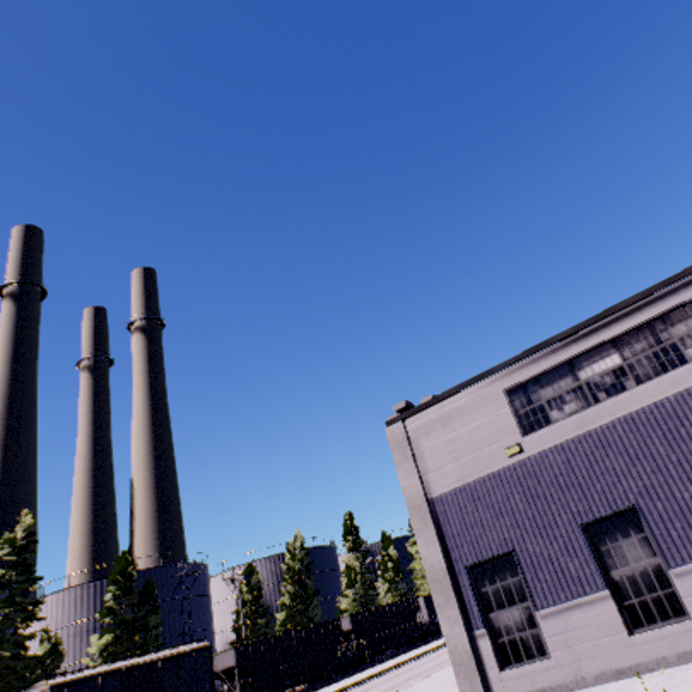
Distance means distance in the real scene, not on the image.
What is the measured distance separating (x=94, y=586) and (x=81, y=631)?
3468 mm

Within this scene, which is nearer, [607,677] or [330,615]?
[607,677]

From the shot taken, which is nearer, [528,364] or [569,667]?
[569,667]

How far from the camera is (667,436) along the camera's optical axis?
1353 centimetres

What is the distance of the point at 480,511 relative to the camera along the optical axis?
16175mm

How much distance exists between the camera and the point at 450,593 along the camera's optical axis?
52.9 feet

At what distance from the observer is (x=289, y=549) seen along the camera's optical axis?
68.2 metres

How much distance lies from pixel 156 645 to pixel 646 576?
50.1 meters

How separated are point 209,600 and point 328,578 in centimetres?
1755

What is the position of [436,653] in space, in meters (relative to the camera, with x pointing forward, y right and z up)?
(45.51, 7.27, -23.22)

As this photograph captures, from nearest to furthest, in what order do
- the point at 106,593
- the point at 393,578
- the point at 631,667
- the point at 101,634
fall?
the point at 631,667 < the point at 101,634 < the point at 106,593 < the point at 393,578

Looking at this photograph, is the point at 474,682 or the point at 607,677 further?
the point at 474,682

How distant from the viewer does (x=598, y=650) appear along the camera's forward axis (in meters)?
13.8

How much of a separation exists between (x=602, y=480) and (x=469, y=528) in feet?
13.3

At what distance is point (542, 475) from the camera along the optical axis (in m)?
15.3

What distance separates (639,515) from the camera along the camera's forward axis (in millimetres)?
13697

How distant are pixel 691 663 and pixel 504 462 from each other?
19.1 feet

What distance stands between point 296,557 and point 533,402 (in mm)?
56465

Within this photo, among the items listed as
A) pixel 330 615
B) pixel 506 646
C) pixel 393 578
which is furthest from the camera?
pixel 393 578

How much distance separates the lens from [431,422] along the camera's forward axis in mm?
17694

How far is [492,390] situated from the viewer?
54.5 feet

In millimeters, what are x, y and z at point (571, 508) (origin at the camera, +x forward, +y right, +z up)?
(14666, 5980, -4163)

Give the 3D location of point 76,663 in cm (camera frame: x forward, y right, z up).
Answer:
(5429, -2316, -2711)
